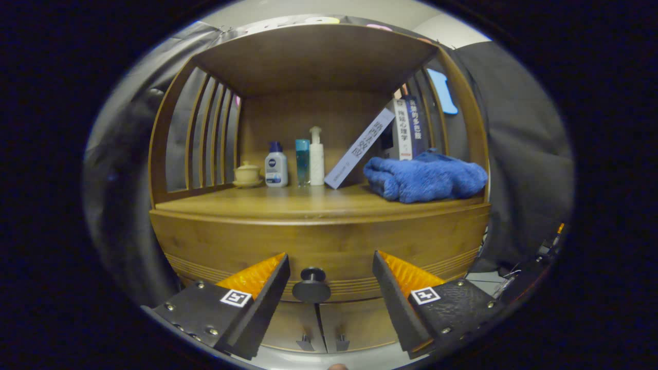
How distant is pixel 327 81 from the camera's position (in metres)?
0.42

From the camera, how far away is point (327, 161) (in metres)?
0.52

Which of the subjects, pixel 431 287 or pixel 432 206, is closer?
pixel 431 287

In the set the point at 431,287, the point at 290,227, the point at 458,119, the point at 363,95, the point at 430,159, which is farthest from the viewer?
the point at 458,119

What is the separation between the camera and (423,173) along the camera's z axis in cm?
18.0

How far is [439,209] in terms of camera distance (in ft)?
0.58

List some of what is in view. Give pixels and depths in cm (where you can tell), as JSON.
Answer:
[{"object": "white pump bottle", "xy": [316, 156], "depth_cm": 45.6}, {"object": "folded blue towel", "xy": [424, 177], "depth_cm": 17.8}, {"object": "countertop", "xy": [288, 203]}, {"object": "blue cap", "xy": [275, 147], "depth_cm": 42.1}, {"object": "small lidded cup", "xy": [247, 174], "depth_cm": 40.9}]

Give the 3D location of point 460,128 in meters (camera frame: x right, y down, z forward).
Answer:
(0.607, -0.348, 0.568)

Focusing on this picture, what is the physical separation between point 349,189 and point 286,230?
0.22m

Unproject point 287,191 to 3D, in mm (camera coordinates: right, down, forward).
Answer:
(-96, -2, 346)

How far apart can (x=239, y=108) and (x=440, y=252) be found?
2.233 ft

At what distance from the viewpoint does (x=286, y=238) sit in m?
0.16

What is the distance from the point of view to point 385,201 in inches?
8.38

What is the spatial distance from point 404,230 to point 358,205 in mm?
65

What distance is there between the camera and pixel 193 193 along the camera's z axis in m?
0.26

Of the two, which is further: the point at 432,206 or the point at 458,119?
the point at 458,119

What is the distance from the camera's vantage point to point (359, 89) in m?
0.47

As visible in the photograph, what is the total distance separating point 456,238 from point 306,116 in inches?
21.36
